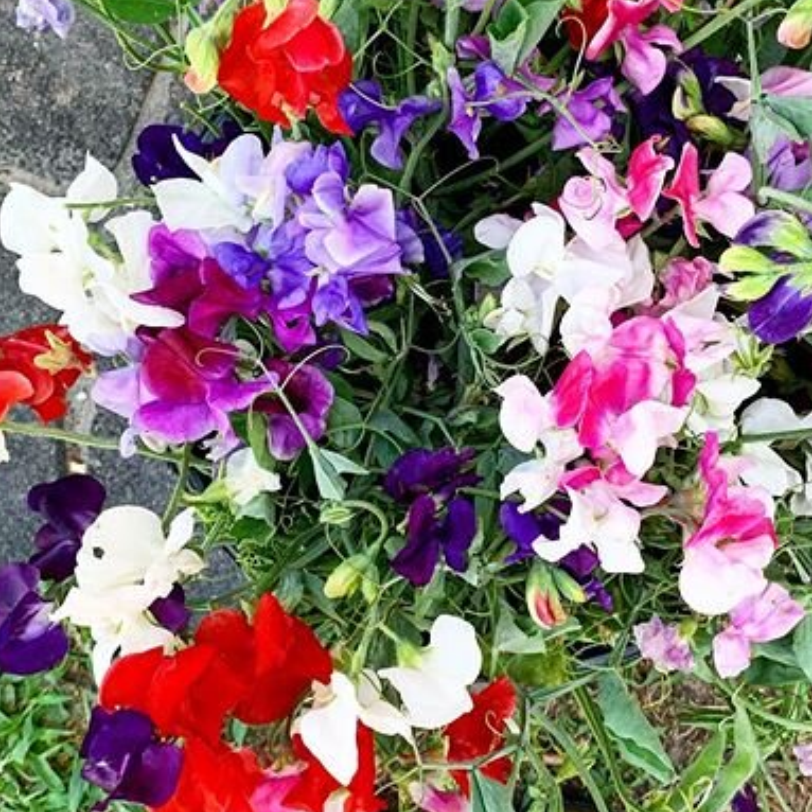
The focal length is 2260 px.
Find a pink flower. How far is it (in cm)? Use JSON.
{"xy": [726, 539], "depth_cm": 64.9}
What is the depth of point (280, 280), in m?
0.663
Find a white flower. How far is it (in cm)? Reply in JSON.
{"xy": [83, 261], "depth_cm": 65.4}
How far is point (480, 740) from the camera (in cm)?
69.4
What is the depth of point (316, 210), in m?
0.656
